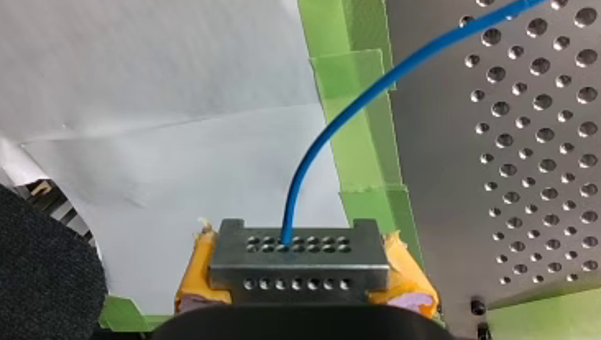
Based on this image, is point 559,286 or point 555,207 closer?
point 555,207

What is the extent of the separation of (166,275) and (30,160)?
0.497ft

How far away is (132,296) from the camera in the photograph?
0.474 meters

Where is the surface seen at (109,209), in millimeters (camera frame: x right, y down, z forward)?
(-165, 34, 424)

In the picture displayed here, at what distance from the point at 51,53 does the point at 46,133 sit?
0.081 metres

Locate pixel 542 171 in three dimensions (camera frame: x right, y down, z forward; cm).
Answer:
(13.5, 0.1, 28.1)

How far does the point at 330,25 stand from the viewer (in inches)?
10.24

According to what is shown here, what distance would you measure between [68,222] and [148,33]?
0.812 ft

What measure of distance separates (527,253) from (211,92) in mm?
225

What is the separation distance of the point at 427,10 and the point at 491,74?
0.048 meters

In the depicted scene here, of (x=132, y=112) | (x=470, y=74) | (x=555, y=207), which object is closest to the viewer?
(x=470, y=74)

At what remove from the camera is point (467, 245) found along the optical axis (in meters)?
0.326

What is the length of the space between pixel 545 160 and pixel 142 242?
1.051 ft

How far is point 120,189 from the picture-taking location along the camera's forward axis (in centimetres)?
40.2

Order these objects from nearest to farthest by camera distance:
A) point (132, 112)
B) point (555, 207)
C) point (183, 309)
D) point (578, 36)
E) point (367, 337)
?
point (367, 337), point (183, 309), point (578, 36), point (555, 207), point (132, 112)

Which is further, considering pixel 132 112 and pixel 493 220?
pixel 132 112

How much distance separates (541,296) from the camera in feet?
1.105

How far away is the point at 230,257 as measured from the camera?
115 mm

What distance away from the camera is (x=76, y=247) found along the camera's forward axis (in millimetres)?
451

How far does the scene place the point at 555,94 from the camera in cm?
25.4

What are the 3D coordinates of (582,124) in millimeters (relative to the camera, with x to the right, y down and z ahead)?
(145, -24, 260)

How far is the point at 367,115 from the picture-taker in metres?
0.286

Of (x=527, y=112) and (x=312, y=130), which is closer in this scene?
(x=527, y=112)
